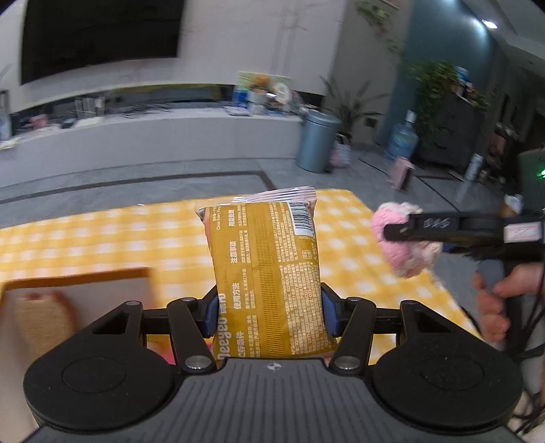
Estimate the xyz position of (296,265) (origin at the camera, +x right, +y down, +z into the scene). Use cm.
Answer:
(1.2, 2.0, 13.1)

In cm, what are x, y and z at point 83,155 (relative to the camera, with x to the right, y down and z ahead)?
(-117.3, -43.8, 120.2)

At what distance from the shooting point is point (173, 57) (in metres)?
1.20

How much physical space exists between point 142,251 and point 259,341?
34.1 cm

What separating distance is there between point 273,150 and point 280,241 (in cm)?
167.2

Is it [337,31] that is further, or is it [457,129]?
[457,129]

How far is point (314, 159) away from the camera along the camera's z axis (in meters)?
1.64

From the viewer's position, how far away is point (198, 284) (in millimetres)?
354

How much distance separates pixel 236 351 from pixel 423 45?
2820 millimetres

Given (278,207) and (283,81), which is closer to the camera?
(278,207)

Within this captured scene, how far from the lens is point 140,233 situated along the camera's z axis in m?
0.41

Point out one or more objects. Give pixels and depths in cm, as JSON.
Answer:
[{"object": "yellow checked cloth", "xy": [102, 245], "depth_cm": 37.0}, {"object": "orange-rimmed box", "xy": [75, 292], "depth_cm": 20.6}, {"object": "yellow wipes packet", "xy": [268, 272], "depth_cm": 12.8}]

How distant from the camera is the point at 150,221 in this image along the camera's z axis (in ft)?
1.45

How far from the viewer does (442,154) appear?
234.0 centimetres

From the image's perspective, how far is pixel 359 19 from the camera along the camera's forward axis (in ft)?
4.74

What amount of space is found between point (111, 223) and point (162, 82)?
1384 millimetres

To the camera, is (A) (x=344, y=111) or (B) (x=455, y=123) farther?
(B) (x=455, y=123)

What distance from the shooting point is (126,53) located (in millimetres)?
1057
